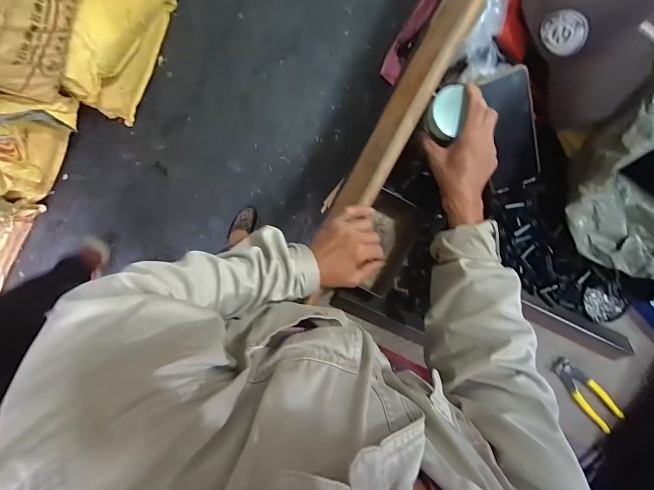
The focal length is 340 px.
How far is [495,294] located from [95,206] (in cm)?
144.8

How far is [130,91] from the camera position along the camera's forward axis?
1216 mm

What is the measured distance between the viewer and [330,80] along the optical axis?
1.32 metres

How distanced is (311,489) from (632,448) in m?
0.95

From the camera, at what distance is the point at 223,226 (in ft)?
4.43

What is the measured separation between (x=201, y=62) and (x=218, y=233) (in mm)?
659

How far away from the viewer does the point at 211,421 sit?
188mm

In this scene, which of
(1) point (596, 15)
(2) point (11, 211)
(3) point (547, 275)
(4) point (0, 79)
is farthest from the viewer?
(2) point (11, 211)

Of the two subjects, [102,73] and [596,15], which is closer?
[596,15]

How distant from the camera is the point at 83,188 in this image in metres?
1.32

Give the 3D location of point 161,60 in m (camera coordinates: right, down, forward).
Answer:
(-0.620, -0.692, 1.284)

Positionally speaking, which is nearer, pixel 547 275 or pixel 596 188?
pixel 596 188

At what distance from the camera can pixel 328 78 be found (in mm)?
1315

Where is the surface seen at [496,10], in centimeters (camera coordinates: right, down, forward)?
(22.0, -30.5, 44.5)

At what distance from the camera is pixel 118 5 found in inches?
42.16

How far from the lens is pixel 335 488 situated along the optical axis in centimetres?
15.5

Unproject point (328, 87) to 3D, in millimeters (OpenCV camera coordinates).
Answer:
(7, -606, 1320)

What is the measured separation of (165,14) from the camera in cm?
123.7

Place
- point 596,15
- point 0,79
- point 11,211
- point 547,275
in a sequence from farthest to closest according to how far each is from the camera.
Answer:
point 11,211, point 0,79, point 547,275, point 596,15

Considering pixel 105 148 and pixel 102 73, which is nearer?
pixel 102 73

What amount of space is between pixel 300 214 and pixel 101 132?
0.80 m

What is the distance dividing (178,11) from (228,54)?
222mm

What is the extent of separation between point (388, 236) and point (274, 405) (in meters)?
0.38
